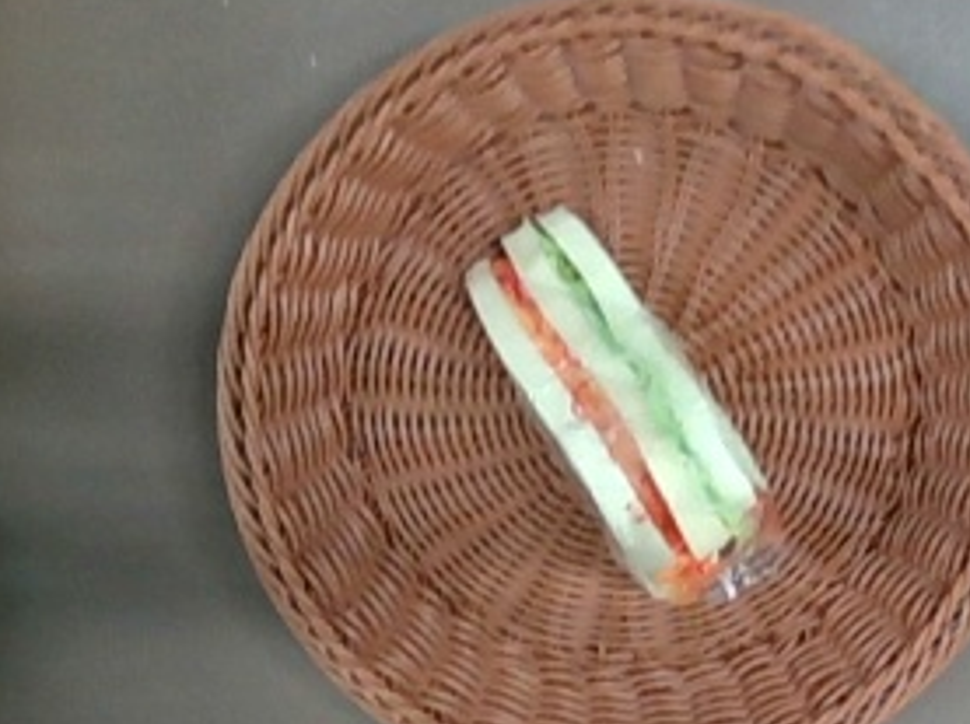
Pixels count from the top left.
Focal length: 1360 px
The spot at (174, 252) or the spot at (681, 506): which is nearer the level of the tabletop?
It's the spot at (174, 252).
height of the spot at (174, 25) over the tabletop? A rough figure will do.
It's 0 cm up.
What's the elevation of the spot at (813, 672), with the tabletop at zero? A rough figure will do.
Its height is 4 cm.
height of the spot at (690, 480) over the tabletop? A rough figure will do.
Its height is 6 cm.
